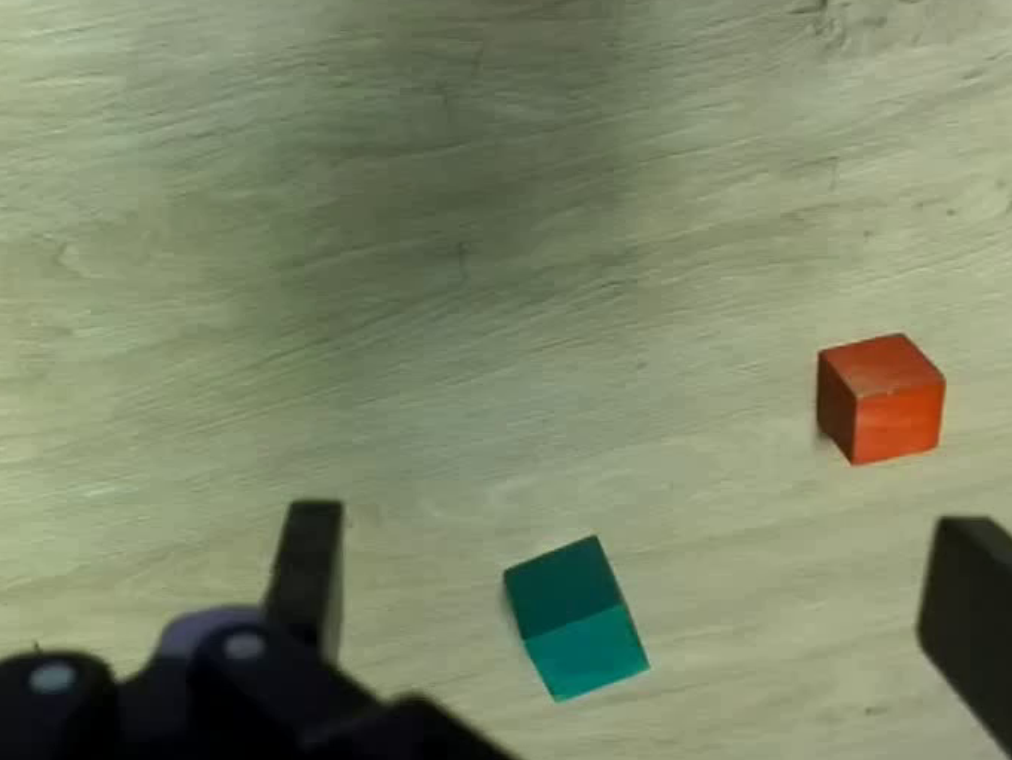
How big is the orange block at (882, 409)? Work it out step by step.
True size ≈ 5.3 cm
Edge pixels: (868, 339), (893, 456)
Size in the image = √((893 − 868)² + (456 − 339)²) = 120 px
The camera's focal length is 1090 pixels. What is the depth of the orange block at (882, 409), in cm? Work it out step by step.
Distance from the camera = focal length × true size / size in the image = 1090 × 5.3 / 120 = 48.1 cm
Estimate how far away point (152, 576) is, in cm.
51.4
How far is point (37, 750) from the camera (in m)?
0.097
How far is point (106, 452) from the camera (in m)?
0.468
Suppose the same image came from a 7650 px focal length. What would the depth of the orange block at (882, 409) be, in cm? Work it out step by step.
Distance from the camera = focal length × true size / size in the image = 7650 × 5.3 / 120 = 337.9 cm
